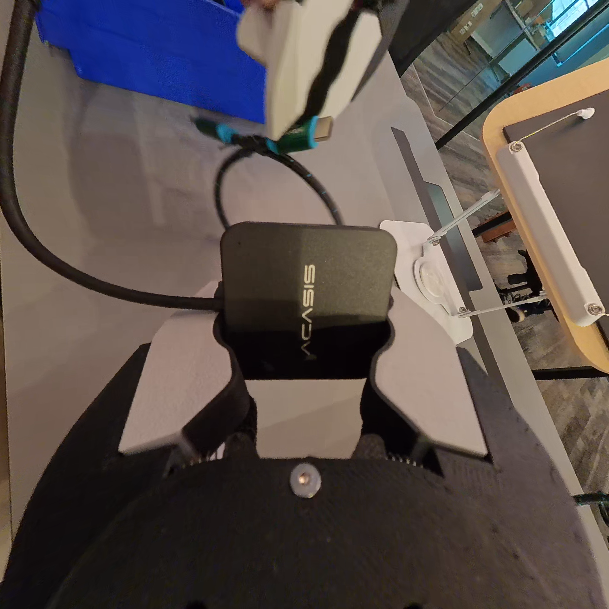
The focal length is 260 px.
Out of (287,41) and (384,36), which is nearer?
(287,41)

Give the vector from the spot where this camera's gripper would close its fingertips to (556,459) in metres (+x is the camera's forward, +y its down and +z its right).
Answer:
(0.340, 0.303, 0.476)

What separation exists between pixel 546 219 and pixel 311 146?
0.272m

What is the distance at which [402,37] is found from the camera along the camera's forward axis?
92.4cm

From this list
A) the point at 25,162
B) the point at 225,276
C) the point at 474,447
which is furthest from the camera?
the point at 25,162

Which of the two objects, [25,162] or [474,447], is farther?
[25,162]

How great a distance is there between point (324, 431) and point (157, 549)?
0.776 ft

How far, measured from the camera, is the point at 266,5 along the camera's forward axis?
138 mm

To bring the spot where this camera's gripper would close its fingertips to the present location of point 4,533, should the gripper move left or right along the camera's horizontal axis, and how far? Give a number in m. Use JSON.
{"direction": "left", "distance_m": 0.166}

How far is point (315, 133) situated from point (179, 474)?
0.176 metres

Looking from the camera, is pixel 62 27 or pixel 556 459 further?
pixel 556 459

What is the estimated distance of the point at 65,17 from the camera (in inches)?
7.58

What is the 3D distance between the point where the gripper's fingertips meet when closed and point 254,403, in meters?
0.136

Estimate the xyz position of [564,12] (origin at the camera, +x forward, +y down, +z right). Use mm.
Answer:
(3862, -4414, 3934)

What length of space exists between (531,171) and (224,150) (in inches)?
13.42

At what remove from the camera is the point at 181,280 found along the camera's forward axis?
228 mm

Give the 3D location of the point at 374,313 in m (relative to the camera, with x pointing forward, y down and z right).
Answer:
(0.096, 0.003, 0.026)

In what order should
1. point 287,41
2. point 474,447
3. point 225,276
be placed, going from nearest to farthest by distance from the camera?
point 474,447
point 225,276
point 287,41

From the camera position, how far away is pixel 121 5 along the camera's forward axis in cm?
19.2

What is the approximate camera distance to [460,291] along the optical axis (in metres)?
0.489

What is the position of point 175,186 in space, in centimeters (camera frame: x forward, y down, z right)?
(25.3, -11.7, -12.7)

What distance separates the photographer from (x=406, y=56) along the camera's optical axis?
0.914 meters

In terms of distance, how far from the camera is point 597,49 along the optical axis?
363.9cm

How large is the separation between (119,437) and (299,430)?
0.682 feet

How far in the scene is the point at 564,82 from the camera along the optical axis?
0.301 metres

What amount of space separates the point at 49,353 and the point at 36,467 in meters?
0.068

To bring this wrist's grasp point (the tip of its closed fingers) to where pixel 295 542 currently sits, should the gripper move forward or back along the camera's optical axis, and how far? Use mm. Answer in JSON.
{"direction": "back", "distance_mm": 102}
